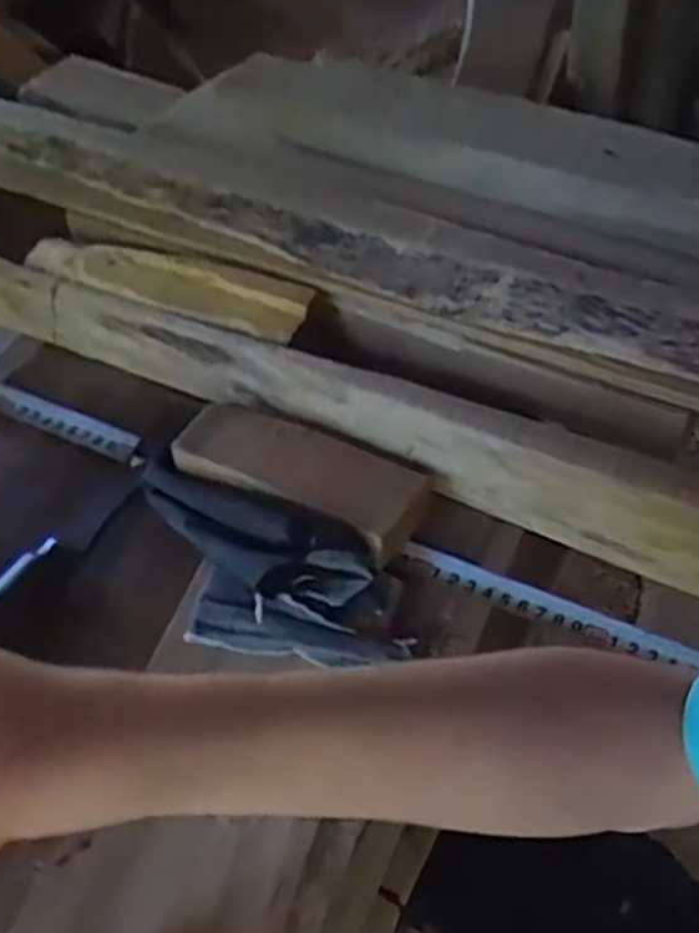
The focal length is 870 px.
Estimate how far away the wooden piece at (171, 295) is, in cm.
56.0
